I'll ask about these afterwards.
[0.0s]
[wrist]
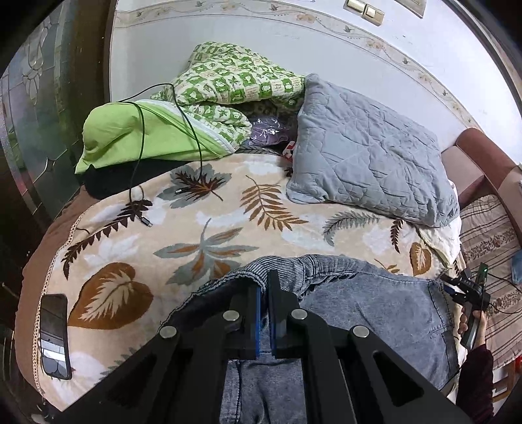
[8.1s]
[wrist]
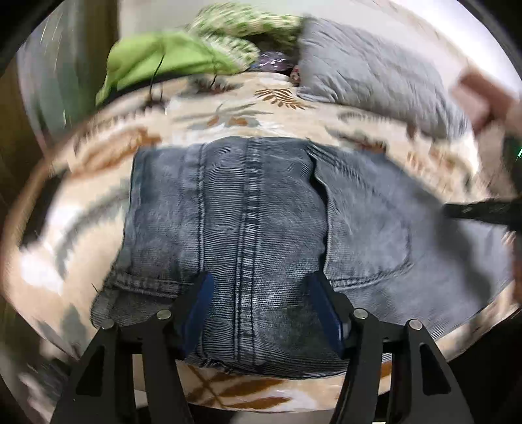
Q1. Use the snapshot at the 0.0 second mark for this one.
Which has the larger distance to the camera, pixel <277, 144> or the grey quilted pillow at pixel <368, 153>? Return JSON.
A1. {"estimate": "pixel <277, 144>"}

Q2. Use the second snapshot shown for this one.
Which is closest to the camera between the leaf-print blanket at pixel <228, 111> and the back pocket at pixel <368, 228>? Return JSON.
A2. {"estimate": "back pocket"}

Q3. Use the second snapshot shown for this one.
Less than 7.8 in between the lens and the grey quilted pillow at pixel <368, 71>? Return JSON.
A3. {"estimate": false}

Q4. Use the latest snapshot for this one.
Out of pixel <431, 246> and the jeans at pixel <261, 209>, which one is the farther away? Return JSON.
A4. {"estimate": "pixel <431, 246>"}

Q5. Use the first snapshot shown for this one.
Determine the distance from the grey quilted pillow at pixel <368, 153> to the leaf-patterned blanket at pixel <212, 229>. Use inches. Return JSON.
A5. {"estimate_in": 17.2}

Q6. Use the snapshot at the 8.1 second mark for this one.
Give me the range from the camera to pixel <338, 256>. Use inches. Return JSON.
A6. {"estimate_in": 5.0}

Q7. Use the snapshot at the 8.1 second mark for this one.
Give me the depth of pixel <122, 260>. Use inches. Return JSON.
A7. {"estimate_in": 4.5}

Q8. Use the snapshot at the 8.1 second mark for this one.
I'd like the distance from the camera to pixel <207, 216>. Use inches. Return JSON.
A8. {"estimate_in": 5.0}

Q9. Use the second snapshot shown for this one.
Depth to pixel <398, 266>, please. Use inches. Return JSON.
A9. {"estimate_in": 5.6}

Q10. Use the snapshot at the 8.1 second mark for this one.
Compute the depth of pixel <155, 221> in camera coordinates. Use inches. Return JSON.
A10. {"estimate_in": 4.9}

